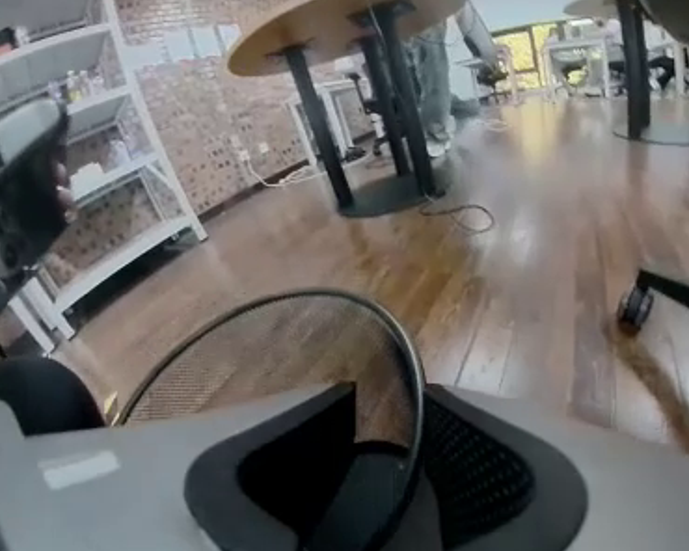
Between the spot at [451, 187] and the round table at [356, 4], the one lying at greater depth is the spot at [451, 187].
